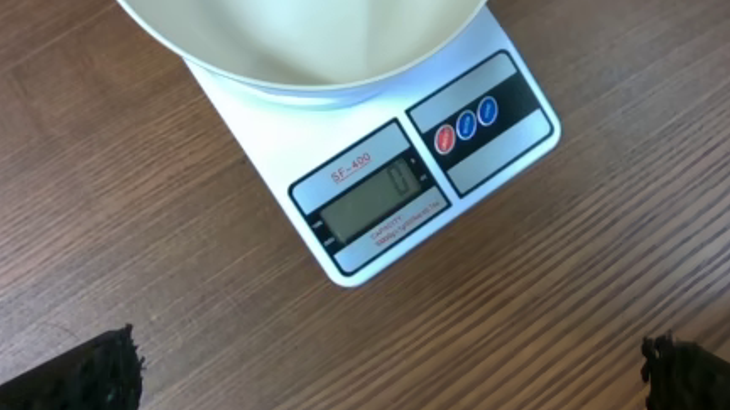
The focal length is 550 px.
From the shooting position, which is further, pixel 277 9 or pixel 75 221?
pixel 75 221

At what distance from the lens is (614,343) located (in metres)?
0.31

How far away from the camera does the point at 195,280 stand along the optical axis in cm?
29.1

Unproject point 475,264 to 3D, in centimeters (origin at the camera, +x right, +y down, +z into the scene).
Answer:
(6.2, 3.3, 30.4)

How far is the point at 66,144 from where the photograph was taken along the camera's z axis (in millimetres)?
291

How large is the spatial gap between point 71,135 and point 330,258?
0.486ft

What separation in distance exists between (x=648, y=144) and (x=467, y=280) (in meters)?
0.14

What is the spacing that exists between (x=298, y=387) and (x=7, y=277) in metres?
0.15

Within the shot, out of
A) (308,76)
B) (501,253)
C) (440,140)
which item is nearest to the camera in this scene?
(308,76)

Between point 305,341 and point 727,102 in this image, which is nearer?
point 305,341

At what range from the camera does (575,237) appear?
310 mm

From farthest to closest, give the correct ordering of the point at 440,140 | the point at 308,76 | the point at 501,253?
the point at 501,253 > the point at 440,140 > the point at 308,76

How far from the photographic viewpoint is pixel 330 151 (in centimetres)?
27.8

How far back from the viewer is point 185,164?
0.29 m

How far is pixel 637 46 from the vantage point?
0.32m

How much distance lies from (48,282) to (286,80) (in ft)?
0.52

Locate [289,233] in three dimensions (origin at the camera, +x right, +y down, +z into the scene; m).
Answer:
(-0.039, 0.015, 0.297)

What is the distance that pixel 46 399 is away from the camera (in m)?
0.08

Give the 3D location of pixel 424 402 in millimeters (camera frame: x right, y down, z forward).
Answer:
(33, 105, 297)

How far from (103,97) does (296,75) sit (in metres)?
0.11

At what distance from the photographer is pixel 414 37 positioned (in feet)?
0.82

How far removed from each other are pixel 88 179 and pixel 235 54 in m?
0.11

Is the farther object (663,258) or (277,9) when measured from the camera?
(663,258)
